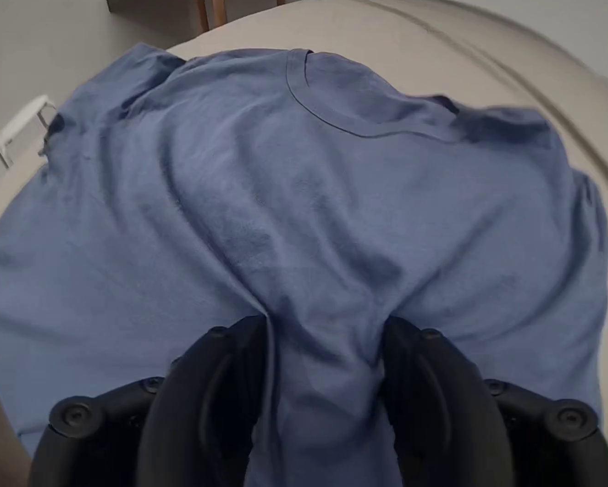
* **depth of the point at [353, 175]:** 0.17 meters
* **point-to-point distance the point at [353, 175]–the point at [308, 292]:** 0.09 meters
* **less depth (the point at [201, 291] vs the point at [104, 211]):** the point at [201, 291]
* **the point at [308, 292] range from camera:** 0.14 meters
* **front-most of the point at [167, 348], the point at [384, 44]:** the point at [167, 348]
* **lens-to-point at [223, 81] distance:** 0.24 meters
